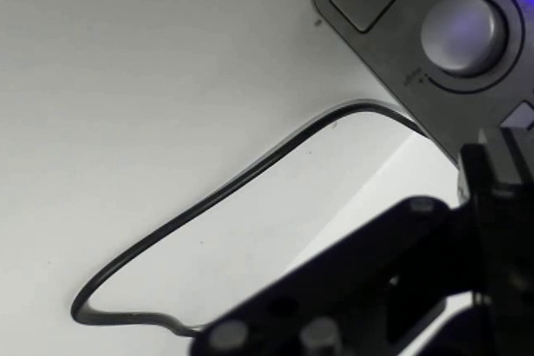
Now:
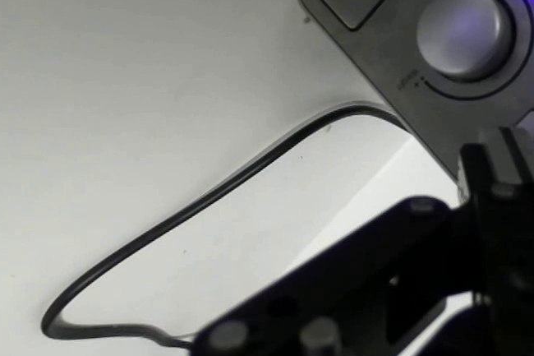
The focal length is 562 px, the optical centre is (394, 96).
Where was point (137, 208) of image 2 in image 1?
[161, 199]
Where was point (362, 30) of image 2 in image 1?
[371, 32]
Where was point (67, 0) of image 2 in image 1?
[112, 8]
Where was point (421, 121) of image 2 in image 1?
[425, 113]
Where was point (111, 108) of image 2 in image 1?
[143, 105]
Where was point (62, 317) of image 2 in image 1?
[89, 304]
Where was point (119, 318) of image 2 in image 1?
[139, 306]
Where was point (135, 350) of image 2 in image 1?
[151, 339]
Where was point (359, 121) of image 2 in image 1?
[363, 118]
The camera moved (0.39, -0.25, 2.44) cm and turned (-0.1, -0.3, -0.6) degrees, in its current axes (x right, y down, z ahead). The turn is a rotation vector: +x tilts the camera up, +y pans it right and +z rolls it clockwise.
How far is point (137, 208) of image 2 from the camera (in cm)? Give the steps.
Match in image 1: (161, 199)
Lens distortion: small
Corrected for the turn = (161, 199) rotated by (0.1, 0.3, 0.6) degrees = (163, 195)
Disparity in x = 163 - 137 = 26 px
Pixels from centre = 163 - 394 = -231 px
Depth = (focal length × move right - pixels from centre × move ahead) / disparity = (562 × 0.39 - (-231) × 2.44) / 26 = (219.18 - (-563.64)) / 26 = 782.82 / 26 = 30.1 cm
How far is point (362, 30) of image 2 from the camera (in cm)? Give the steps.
Match in image 1: (371, 32)
Lens distortion: small
Corrected for the turn = (371, 32) rotated by (0.1, 0.3, 0.6) degrees = (375, 31)
Disparity in x = 375 - 362 = 13 px
Pixels from centre = 375 - 394 = -19 px
Depth = (focal length × move right - pixels from centre × move ahead) / disparity = (562 × 0.39 - (-19) × 2.44) / 13 = (219.18 - (-46.36)) / 13 = 265.54 / 13 = 20.4 cm
